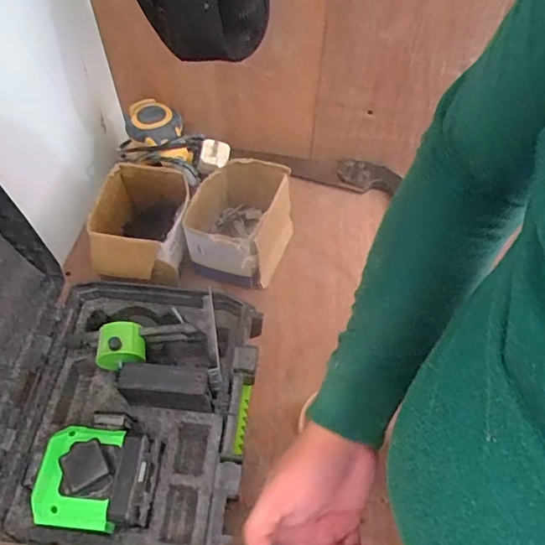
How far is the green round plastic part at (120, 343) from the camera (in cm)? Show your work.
Edges: (96, 346), (145, 346)
Physical size ≈ 5.3 cm
Apparent size = 145 - 96 = 49 px
Focal length ≈ 500 px
Distance = focal length · physical size / apparent size = 500 · 5.3 / 49 = 54.1 cm
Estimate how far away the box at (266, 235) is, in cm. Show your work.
Edges: (240, 159), (241, 286)
Physical size ≈ 17.2 cm
Apparent size = √((241 - 240)² + (286 - 159)²) = 127 px
Distance = focal length · physical size / apparent size = 500 · 17.2 / 127 = 67.7 cm
